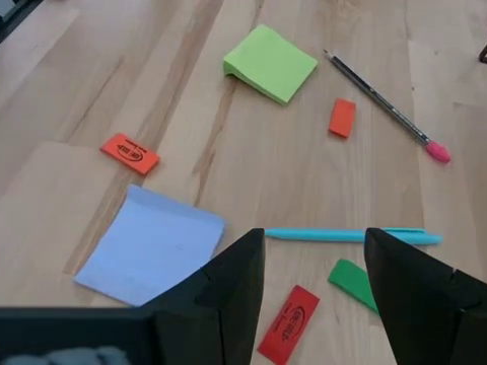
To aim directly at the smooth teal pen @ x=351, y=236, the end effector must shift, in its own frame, down.
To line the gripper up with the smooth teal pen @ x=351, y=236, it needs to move 4.4 cm right.
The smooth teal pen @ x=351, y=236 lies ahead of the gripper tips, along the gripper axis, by 13.1 cm.
